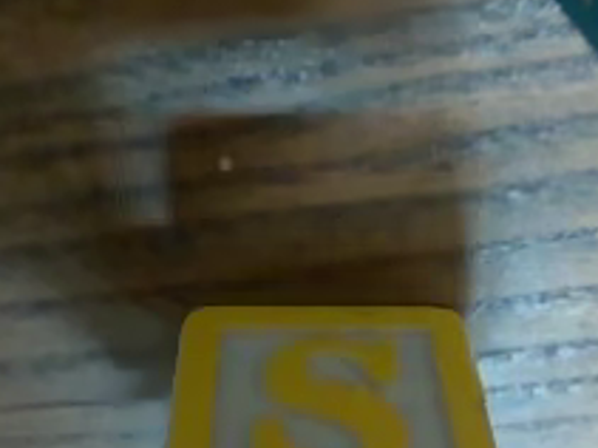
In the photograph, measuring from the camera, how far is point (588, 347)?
106 mm

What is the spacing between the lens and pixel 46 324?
102 millimetres

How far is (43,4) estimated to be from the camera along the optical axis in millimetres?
82

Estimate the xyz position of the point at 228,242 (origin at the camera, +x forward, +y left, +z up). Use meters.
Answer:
(0.097, 0.007, -0.002)

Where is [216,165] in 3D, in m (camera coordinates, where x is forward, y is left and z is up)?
(0.092, 0.008, 0.006)

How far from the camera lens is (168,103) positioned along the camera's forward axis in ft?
0.288

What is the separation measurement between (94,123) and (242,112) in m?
0.014

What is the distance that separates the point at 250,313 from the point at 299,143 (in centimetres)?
1.9

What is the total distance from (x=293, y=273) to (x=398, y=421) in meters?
0.021

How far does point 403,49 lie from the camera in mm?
85

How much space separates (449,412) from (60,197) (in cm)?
4.4

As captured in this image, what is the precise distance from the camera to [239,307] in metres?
0.098

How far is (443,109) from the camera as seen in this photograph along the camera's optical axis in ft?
0.291

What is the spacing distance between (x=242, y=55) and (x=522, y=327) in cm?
4.5

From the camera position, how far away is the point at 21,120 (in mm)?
88

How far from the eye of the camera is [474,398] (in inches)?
3.46

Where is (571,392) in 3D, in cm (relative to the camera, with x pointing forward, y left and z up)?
(11.0, -3.2, -2.0)
